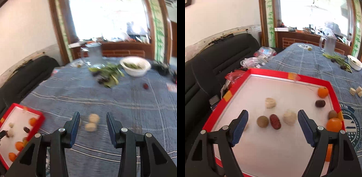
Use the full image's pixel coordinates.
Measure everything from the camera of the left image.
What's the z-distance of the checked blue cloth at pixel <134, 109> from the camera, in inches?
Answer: 8.3 in
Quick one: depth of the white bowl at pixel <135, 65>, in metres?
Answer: 0.342 m
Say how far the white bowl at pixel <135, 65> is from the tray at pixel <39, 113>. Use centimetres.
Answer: 44.8 cm
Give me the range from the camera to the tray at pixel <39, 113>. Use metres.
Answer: 0.246 m
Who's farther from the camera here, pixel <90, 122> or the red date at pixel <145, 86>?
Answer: the red date at pixel <145, 86>
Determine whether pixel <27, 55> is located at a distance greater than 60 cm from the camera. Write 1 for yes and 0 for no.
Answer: 1
